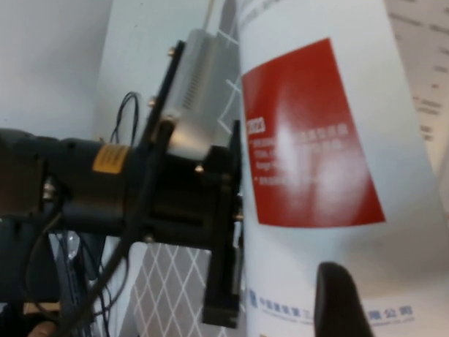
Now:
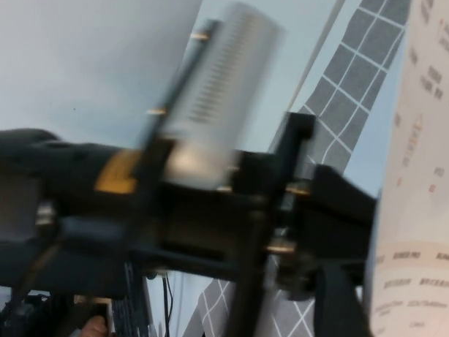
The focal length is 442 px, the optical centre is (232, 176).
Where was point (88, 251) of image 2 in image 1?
moved
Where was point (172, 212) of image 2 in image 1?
moved
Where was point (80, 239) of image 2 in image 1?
moved
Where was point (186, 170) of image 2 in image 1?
moved
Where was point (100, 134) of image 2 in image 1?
hidden
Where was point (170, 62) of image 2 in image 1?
[92, 60]
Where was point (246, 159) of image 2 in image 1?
moved
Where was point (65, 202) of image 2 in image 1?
moved
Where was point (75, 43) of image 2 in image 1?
out of view
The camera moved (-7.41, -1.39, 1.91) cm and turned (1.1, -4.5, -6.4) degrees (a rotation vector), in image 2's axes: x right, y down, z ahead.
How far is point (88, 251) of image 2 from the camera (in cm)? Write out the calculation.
Match in image 1: it moved, so can't triangulate
Estimated depth ≈ 19.6 cm
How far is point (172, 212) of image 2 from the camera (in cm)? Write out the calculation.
Match in image 1: it moved, so can't triangulate
Estimated depth ≈ 18.4 cm
